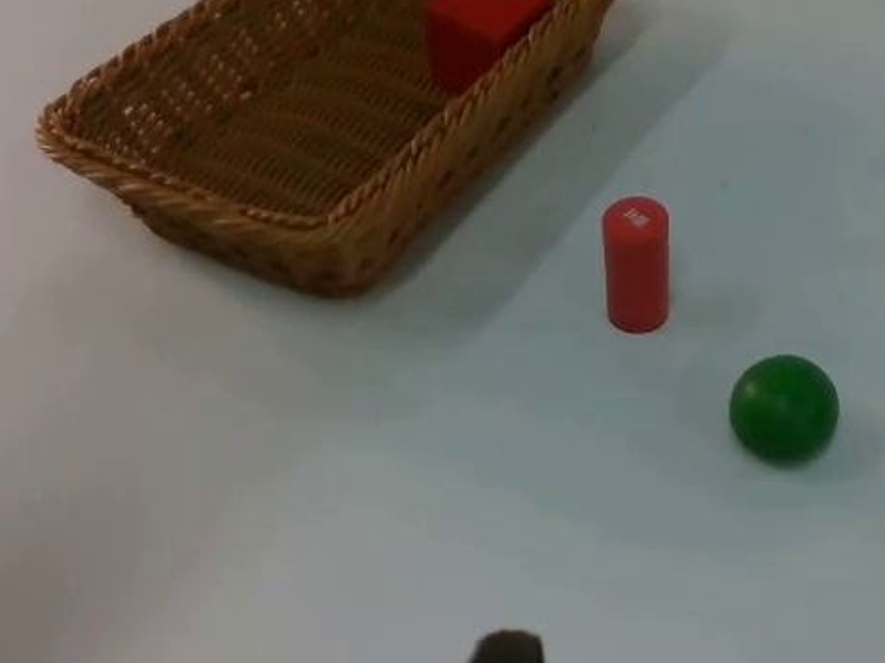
What's the 3D distance the basket located at (275, 226) to the cube located at (484, 19)? -> 176 millimeters
Is the cube located at (484, 19) or is the basket located at (275, 226) the farther one from the camera? -> the cube
the depth at the cylinder located at (633, 266)? -> 498 millimeters
Quick check: width of the cylinder located at (633, 266)? -> 27 millimeters
